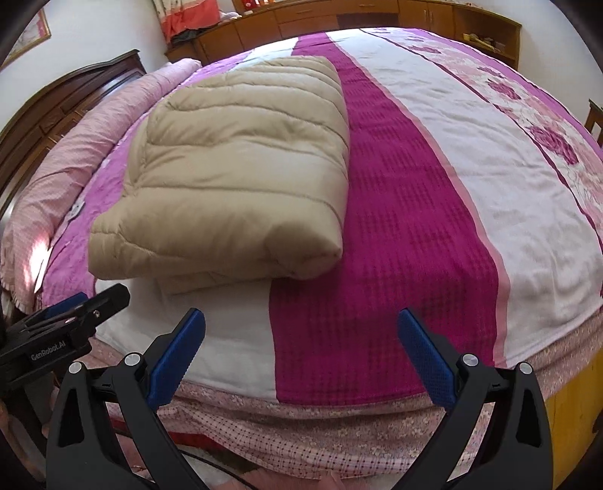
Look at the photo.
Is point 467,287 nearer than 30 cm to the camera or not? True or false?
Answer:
True
